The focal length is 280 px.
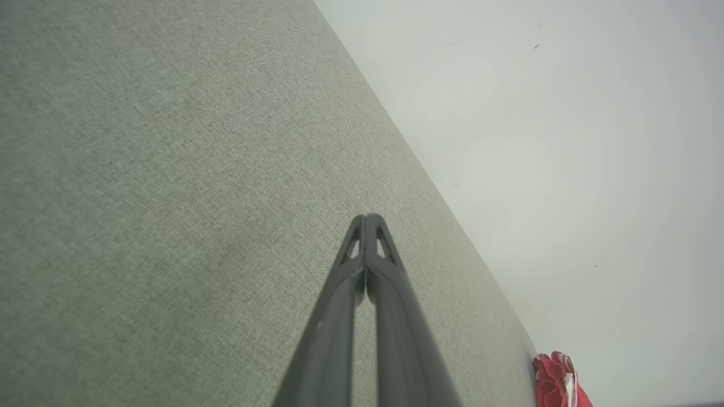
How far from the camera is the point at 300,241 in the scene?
0.178 metres

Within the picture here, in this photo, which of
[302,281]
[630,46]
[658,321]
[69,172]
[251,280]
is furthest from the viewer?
[658,321]

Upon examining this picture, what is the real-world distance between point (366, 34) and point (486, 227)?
52.0cm

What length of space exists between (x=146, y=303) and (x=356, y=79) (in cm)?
35.8

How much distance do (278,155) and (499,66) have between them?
50.9cm

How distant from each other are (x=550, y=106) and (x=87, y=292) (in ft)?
2.246

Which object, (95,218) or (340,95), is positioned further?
(340,95)

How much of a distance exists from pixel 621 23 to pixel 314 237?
63.8 cm

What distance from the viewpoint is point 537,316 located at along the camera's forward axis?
0.817 meters

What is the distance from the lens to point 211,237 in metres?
0.138

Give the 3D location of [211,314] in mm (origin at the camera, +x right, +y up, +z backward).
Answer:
(-72, -46, -127)

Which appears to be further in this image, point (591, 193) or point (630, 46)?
point (591, 193)

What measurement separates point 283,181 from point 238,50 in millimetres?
107

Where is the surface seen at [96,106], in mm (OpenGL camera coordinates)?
(-120, 50, -116)

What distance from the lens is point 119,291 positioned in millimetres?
105

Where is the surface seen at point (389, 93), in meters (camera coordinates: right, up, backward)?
(0.057, 0.256, -0.566)

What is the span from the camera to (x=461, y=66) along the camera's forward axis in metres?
0.518

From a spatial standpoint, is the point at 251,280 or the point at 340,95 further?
the point at 340,95

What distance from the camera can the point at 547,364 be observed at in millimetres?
507

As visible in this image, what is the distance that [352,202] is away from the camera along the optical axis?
23.5cm

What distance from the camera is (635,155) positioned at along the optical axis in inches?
21.21

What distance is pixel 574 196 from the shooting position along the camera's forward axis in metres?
0.610

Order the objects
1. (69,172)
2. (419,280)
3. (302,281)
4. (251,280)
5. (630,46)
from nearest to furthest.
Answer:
(69,172) < (251,280) < (302,281) < (419,280) < (630,46)
